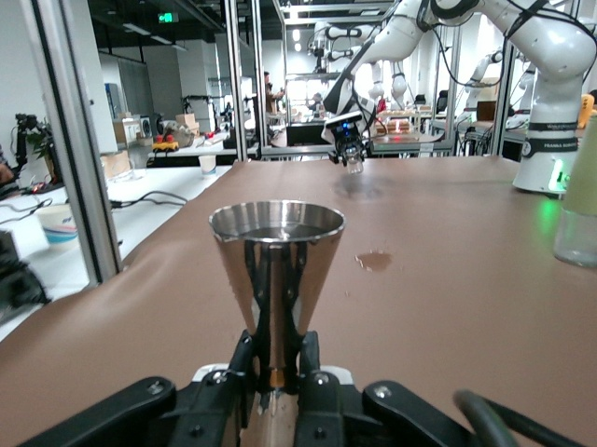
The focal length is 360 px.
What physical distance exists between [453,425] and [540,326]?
420 millimetres

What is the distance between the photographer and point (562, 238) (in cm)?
59.2

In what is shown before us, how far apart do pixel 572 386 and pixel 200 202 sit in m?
0.916

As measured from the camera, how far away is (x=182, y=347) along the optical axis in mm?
415

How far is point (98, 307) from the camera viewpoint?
0.499m

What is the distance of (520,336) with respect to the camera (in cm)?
41.3

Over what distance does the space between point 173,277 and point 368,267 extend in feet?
1.044

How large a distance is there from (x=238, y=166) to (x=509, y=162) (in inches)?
44.72

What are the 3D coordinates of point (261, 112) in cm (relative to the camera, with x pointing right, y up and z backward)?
(-24.6, 71.5, -223.6)

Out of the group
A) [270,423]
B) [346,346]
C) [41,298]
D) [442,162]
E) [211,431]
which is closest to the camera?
[211,431]

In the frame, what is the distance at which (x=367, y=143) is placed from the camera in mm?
1089

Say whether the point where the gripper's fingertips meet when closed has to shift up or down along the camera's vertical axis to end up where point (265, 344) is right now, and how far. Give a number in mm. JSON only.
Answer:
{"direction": "up", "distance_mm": 22}

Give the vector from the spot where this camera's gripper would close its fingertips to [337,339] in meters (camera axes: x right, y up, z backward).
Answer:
(0.052, -0.068, -0.257)

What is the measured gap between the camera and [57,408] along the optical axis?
0.335 meters

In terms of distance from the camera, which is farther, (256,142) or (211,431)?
(256,142)

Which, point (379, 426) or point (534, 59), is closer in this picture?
point (379, 426)

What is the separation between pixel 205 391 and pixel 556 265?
642mm

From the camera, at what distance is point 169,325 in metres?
0.458

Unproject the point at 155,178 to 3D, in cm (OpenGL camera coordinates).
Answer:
(-59.2, 20.0, -146.2)

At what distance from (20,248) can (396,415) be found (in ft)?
3.003

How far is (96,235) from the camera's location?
537 mm

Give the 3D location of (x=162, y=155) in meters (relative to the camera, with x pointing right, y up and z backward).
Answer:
(-0.872, 0.457, -2.269)

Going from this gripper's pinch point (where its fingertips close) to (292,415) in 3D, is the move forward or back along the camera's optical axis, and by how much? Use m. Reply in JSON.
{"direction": "back", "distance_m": 0.032}

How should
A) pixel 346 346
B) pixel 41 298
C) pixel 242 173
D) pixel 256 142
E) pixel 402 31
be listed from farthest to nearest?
pixel 256 142 → pixel 242 173 → pixel 402 31 → pixel 41 298 → pixel 346 346

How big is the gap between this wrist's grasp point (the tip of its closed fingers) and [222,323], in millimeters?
314

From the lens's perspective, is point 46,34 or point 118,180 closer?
point 46,34

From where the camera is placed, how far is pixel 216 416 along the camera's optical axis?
0.093 meters
